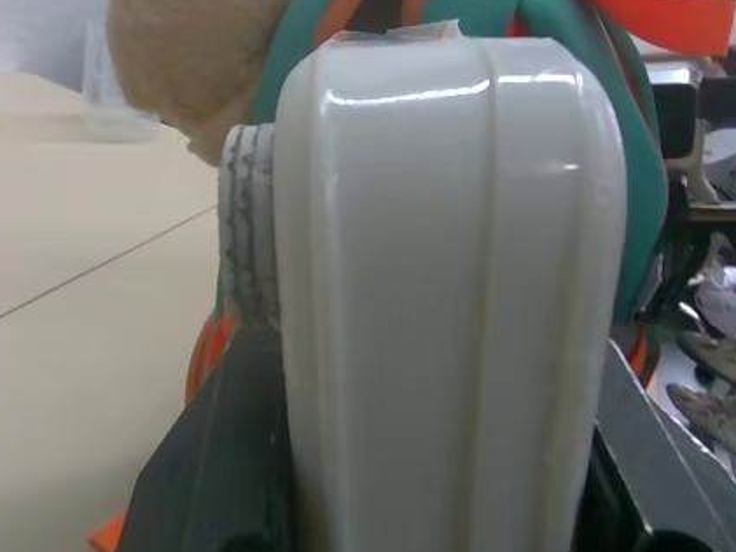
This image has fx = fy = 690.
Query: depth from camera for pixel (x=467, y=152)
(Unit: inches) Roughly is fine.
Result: 2 in
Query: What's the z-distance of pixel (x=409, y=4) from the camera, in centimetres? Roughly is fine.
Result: 20 cm
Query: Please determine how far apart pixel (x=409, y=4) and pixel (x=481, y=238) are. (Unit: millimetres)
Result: 164 mm
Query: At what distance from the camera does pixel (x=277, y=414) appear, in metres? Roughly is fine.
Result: 0.07 m
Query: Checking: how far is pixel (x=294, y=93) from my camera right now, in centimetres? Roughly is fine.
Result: 6 cm
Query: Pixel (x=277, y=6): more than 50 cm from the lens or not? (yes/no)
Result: No
